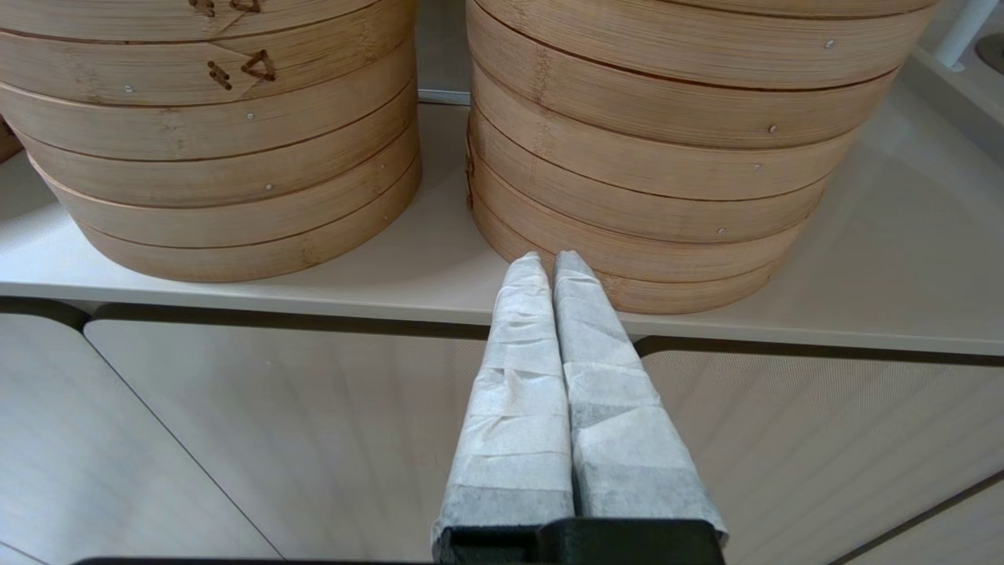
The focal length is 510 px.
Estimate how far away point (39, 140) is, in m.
0.276
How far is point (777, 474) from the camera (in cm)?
45.2
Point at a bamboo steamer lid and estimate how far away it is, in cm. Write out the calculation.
Location: (688, 44)
Edge pixels: (538, 40), (910, 49)
Size in the image = sqrt((910 - 538)^2 + (49 - 40)^2) = 372 px
Actual size: about 16.1 cm
Distance = focal length * actual size / size in the image = 510 * 16.1 / 372 = 22.1 cm
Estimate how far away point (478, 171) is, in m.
0.341
